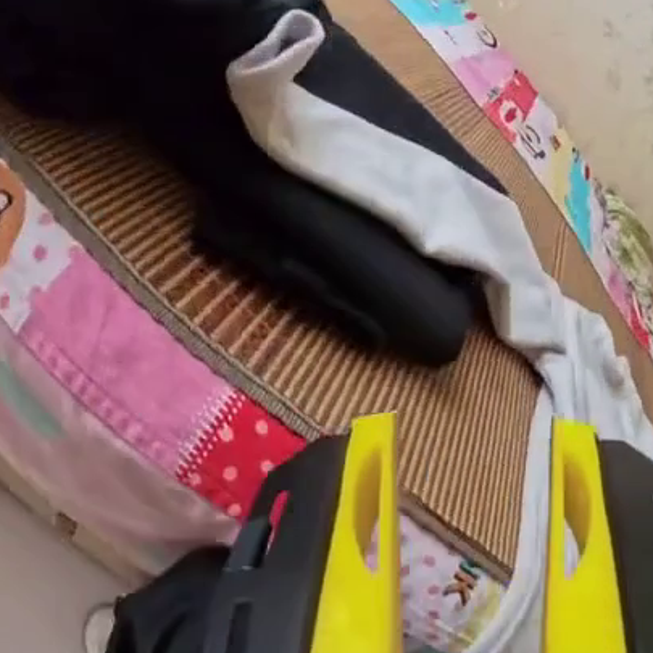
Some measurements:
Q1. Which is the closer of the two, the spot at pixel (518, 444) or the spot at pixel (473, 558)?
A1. The spot at pixel (473, 558).

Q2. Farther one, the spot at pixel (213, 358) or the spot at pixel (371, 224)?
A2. The spot at pixel (371, 224).

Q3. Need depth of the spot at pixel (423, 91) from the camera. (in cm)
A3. 77.5 cm.

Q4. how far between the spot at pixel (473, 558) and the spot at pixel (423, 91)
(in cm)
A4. 76.7 cm.

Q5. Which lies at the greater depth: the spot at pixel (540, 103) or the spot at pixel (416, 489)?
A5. The spot at pixel (540, 103).

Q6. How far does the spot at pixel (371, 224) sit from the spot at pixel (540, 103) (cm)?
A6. 154.0 cm.

